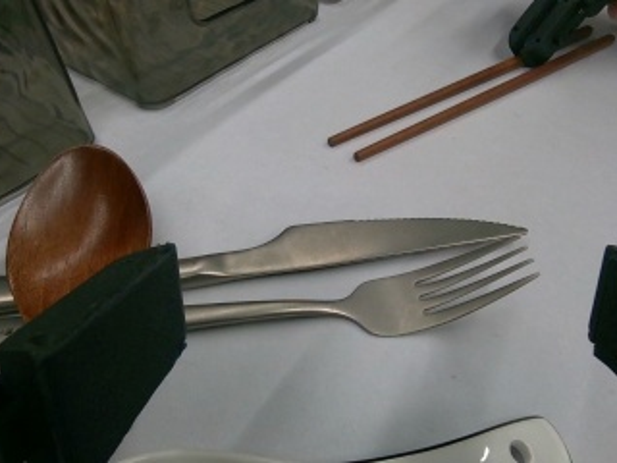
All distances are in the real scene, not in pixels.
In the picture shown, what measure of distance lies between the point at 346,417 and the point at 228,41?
0.199m

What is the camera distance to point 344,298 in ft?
0.484

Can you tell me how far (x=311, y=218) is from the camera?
175 millimetres

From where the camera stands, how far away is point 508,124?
8.84 inches

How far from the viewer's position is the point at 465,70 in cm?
26.0

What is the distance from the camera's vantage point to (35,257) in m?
0.140

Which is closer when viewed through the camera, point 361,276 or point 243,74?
point 361,276

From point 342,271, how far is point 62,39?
0.185 metres

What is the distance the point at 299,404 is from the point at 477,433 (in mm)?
52

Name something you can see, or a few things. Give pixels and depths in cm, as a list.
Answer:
- fork [394,299]: 14.7 cm

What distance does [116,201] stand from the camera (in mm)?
151

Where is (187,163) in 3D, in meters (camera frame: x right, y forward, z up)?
(-0.053, 0.193, 0.031)

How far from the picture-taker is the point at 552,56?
0.900 ft

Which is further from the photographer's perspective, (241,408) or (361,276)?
(361,276)

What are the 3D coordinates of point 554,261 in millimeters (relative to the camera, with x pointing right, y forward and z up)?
(102, 164, -12)

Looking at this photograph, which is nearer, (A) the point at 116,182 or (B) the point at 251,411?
(B) the point at 251,411

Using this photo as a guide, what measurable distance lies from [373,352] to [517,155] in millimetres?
137

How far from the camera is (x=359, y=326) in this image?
143mm
